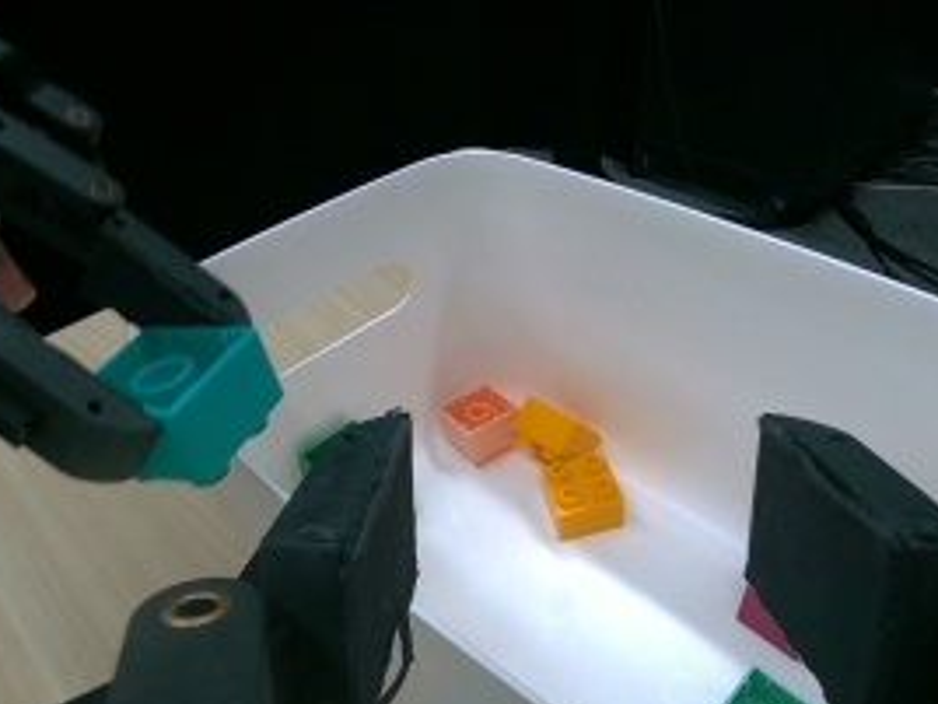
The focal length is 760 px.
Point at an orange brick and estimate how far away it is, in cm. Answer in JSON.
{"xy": [586, 499], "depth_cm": 34.9}
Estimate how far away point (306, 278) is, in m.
0.311
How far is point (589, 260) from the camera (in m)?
0.332
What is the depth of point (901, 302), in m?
0.243
